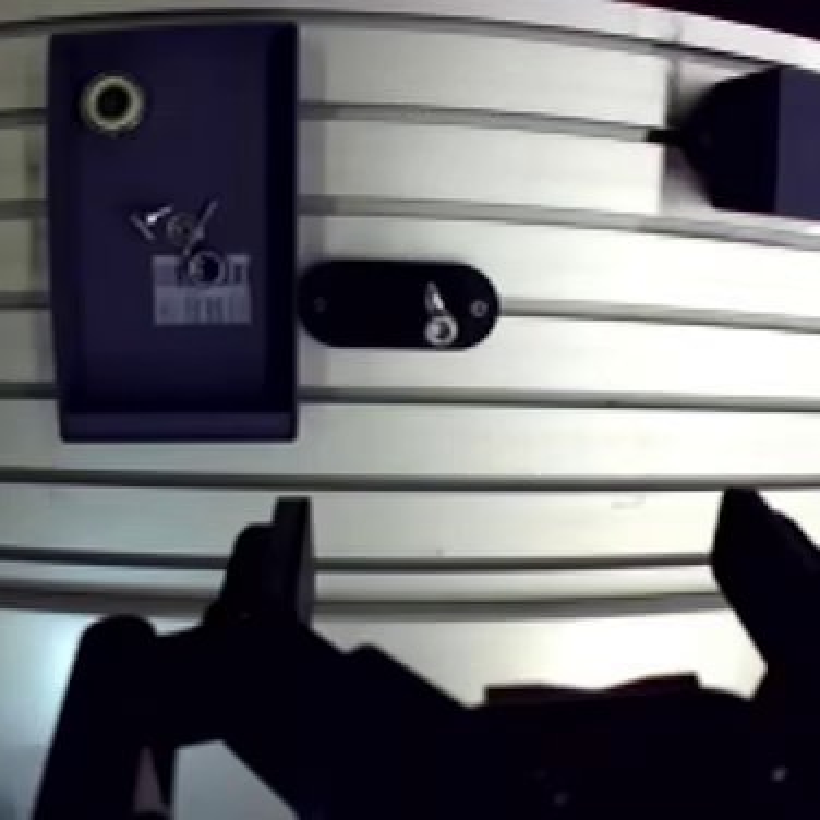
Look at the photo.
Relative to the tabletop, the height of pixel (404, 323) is 1.7 cm.
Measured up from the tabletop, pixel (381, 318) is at 1.5 cm.
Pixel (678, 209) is 0.0 cm above the tabletop.
